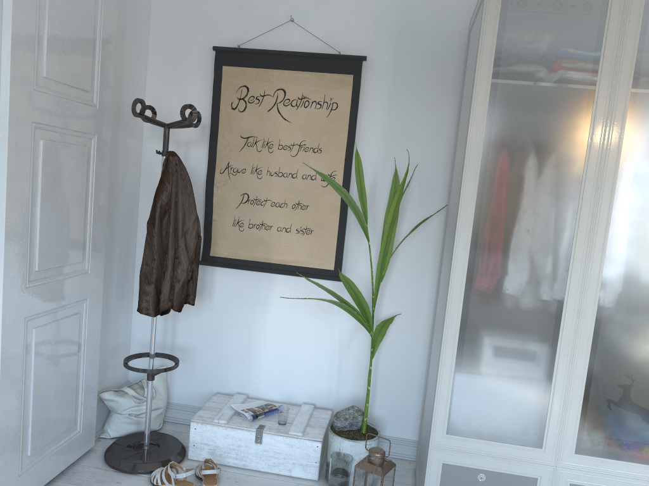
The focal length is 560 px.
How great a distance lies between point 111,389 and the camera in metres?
2.86

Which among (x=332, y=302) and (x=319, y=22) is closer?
(x=332, y=302)

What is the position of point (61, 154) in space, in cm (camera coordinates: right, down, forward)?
(-103, -39, 219)

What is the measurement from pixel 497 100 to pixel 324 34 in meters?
2.57

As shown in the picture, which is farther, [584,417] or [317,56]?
[584,417]

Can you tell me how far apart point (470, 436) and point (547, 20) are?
3553 mm

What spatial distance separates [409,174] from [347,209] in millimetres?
358

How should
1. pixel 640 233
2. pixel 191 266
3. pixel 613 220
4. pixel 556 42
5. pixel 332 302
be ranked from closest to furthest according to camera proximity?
1. pixel 332 302
2. pixel 191 266
3. pixel 640 233
4. pixel 613 220
5. pixel 556 42

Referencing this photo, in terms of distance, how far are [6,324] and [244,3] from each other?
6.24 feet

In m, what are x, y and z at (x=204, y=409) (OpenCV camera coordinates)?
(-0.60, 0.78, 2.81)

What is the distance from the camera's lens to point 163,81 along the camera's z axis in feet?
9.74

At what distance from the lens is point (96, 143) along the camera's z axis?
2.43 metres

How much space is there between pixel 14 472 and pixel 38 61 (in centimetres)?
153

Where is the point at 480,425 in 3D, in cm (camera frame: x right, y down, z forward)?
(118, 131, 425)

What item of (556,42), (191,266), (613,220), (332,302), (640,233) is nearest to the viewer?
(332,302)

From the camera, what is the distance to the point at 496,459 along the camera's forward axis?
216cm

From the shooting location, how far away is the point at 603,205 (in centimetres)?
201

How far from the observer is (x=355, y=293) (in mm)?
2369

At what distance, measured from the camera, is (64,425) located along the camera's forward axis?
2426mm

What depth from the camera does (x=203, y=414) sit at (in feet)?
9.01

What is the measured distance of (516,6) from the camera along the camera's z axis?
4960mm

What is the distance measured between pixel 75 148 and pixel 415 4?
172cm

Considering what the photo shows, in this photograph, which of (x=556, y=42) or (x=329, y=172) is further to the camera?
(x=556, y=42)
